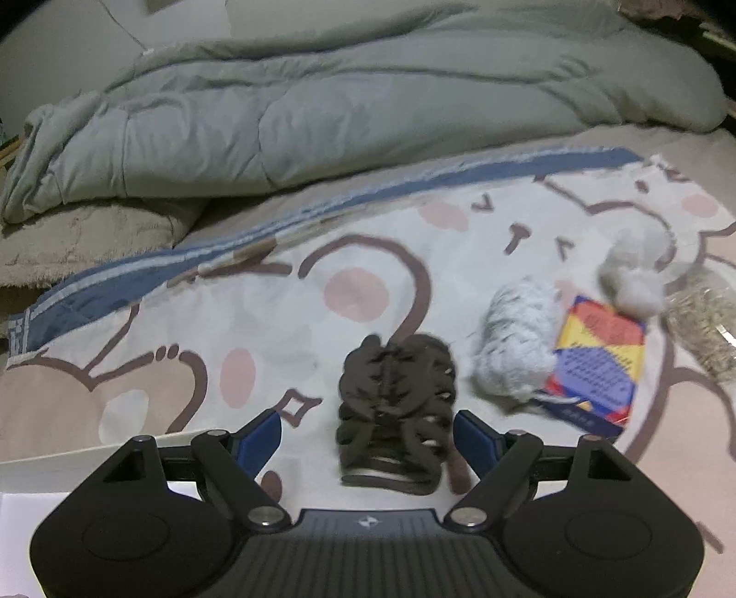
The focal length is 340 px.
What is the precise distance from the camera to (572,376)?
0.170 meters

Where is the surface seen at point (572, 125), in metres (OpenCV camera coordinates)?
(0.358, -0.370, 0.437)

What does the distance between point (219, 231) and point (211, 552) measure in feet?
1.447

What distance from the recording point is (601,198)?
0.280 meters

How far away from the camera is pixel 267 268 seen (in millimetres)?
273

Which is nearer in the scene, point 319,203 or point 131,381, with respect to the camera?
point 131,381

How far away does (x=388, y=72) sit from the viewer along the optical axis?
404 millimetres

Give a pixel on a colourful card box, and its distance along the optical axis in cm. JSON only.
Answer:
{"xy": [598, 363], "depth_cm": 17.2}

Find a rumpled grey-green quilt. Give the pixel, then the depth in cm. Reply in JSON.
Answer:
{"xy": [321, 106], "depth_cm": 38.8}

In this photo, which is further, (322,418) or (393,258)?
(393,258)

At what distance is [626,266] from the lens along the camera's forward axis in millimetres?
192

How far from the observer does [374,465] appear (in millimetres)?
177

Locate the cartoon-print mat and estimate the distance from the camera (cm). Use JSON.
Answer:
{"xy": [183, 331], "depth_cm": 25.9}

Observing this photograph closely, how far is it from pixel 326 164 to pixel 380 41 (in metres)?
0.332

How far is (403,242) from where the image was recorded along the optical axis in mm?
259

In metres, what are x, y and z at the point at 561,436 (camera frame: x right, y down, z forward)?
(0.109, 0.056, 0.167)

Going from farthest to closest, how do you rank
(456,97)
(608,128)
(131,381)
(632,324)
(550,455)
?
(608,128), (456,97), (131,381), (632,324), (550,455)

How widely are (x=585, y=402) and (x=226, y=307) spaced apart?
263 mm

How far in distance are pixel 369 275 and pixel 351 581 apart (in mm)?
223

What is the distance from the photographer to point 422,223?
0.873 feet
